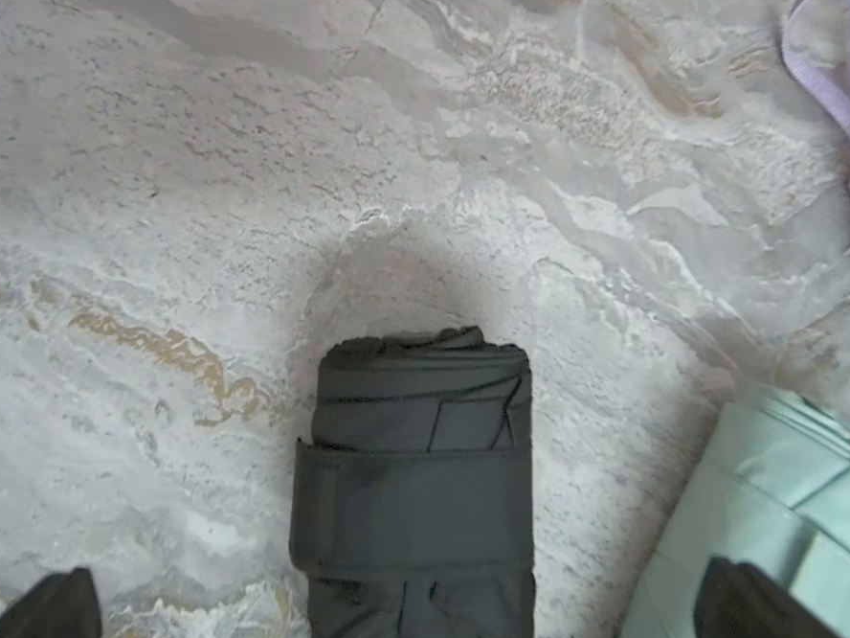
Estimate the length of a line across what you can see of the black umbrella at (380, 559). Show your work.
Real size: about 6.9 cm
Endpoints: (291, 562), (534, 556)
Size in the image = sqrt((534 - 291)^2 + (562 - 556)^2) = 243 px
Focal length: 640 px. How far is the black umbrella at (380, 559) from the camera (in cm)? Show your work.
Distance = focal length * real size / size in the image = 640 * 6.9 / 243 = 18.2 cm
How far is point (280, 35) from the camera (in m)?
0.22
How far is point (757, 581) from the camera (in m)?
0.09
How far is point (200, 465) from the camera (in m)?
0.20
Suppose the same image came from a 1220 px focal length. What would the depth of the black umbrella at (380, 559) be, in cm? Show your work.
Distance = focal length * real size / size in the image = 1220 * 6.9 / 243 = 34.6 cm
